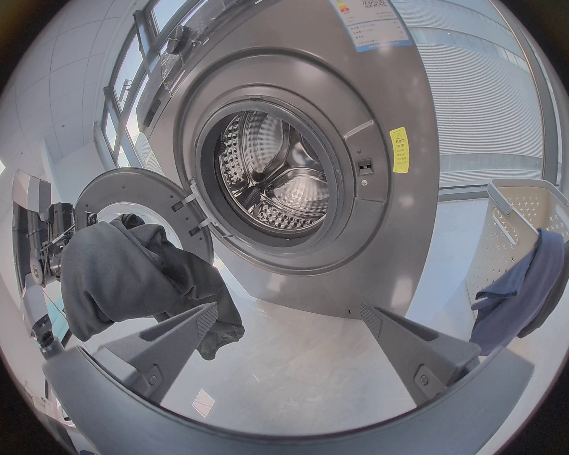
Question: How far from the camera would you say the point at (305, 300) is?
Options: 46 cm | 65 cm | 33 cm | 93 cm
Answer: 46 cm

Question: depth from camera for the point at (348, 142)
Options: 18 cm | 28 cm
Answer: 18 cm

Question: From where this photo was taken, how far away is the point at (273, 106)?
Options: 35 cm | 18 cm
Answer: 18 cm

Question: As seen in the photo, which lies farther from the camera: the point at (282, 192) or the point at (190, 208)?
Options: the point at (190, 208) | the point at (282, 192)
Answer: the point at (282, 192)

